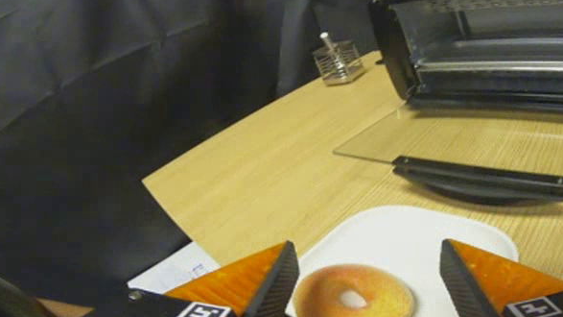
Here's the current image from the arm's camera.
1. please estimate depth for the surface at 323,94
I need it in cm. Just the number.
65.6
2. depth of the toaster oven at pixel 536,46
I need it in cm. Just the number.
28.2
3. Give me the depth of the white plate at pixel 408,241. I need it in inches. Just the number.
9.0
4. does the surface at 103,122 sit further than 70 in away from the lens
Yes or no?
no
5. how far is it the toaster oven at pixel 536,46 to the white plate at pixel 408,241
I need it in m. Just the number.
0.337
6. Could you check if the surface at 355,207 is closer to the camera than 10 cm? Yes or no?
no
